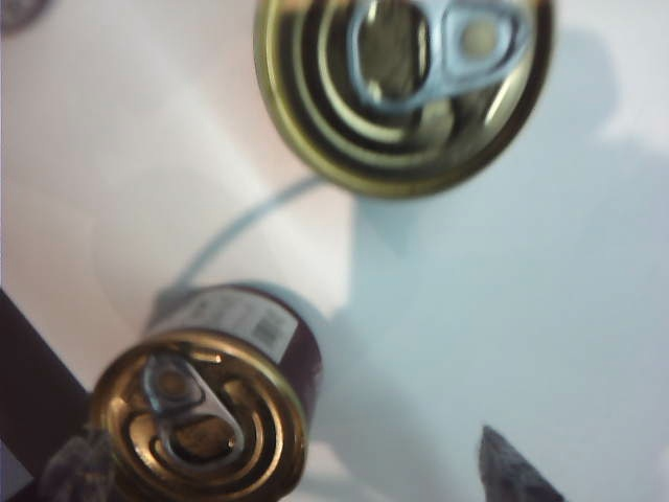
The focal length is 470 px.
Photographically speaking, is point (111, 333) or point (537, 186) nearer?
point (537, 186)

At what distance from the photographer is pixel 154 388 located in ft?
0.377

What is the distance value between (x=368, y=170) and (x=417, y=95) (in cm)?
1.7

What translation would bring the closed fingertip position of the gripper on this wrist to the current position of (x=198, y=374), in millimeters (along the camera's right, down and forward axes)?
(-25, -8, 17)

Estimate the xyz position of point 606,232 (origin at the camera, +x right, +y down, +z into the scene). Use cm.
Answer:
(7.1, -0.5, 12.8)

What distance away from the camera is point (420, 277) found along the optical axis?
13.7 cm

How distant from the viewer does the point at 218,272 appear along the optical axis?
5.64 inches

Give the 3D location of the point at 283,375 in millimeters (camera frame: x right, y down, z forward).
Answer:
(-14, 30, 113)

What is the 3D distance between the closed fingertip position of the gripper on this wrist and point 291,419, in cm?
1.8

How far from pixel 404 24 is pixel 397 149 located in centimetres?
2.3

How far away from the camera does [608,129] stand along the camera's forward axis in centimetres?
12.1

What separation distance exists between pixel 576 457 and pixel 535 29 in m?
0.127

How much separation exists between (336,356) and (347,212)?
0.045 metres

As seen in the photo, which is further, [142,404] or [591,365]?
[591,365]

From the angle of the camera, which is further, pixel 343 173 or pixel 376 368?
pixel 376 368

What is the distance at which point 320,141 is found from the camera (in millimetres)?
96

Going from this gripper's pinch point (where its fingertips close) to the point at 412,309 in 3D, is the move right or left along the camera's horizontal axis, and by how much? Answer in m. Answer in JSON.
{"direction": "right", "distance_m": 0.030}

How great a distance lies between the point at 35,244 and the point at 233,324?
7.6 cm

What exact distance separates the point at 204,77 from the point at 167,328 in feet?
0.218

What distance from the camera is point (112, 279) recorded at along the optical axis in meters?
0.148

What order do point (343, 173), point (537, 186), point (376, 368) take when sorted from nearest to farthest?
point (343, 173) → point (537, 186) → point (376, 368)

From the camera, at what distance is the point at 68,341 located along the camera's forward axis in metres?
0.156

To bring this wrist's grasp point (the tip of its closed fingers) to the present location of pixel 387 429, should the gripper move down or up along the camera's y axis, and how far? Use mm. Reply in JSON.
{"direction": "down", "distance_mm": 20}

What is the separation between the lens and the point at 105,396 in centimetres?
11.7

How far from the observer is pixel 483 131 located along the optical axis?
92mm

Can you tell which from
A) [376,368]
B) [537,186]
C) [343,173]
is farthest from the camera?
[376,368]

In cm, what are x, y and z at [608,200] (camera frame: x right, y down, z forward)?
(7.1, -1.3, 12.6)
